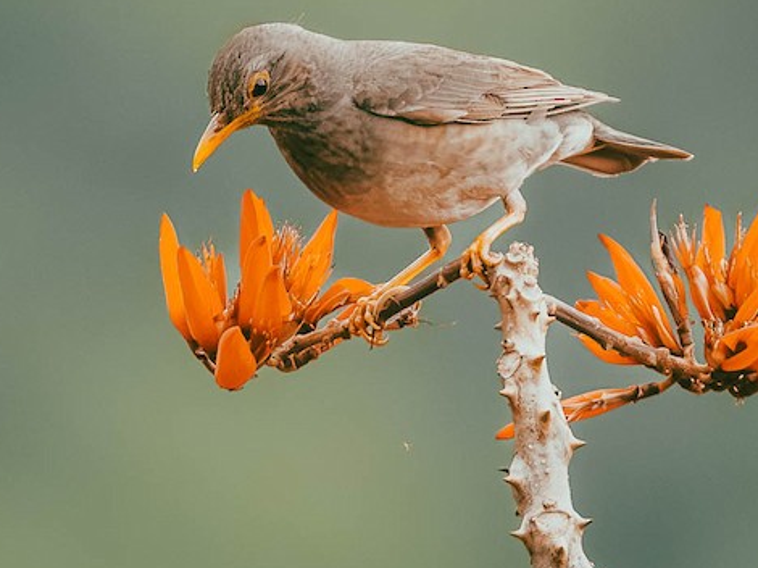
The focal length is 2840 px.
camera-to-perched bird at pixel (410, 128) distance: 1.39 m
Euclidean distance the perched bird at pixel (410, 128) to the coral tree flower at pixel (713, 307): 0.25 m
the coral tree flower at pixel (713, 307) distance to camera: 1.20 m
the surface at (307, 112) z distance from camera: 1.41 m
